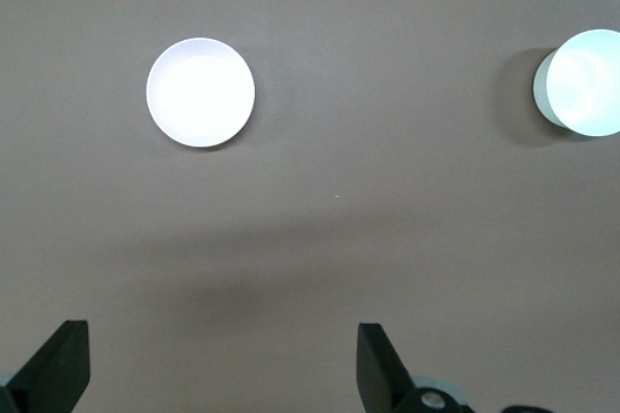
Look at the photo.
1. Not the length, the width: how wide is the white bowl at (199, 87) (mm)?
126 mm
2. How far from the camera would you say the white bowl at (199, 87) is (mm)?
535 mm
